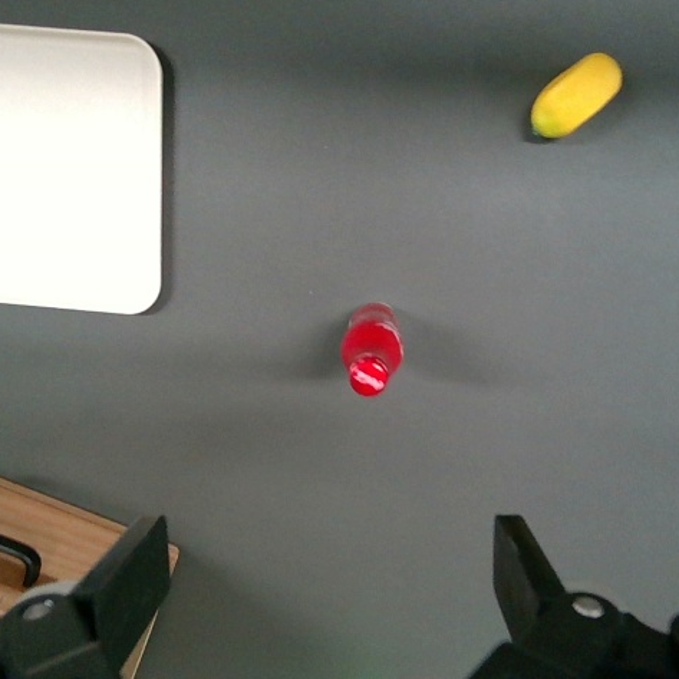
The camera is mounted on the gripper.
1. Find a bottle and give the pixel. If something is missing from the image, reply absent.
(x=369, y=350)
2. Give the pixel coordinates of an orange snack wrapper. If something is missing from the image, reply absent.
absent
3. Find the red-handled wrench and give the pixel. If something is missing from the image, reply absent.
absent
